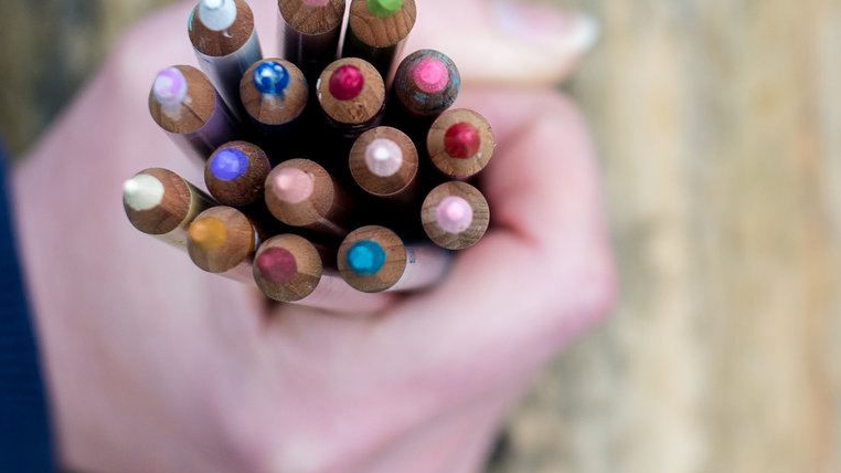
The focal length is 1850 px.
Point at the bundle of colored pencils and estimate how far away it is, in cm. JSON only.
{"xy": [317, 145], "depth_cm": 23.5}
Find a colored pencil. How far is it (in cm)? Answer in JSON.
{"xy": [224, 41], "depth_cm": 22.2}
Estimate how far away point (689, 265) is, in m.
0.32
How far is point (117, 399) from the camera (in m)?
0.30
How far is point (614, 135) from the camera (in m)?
0.32
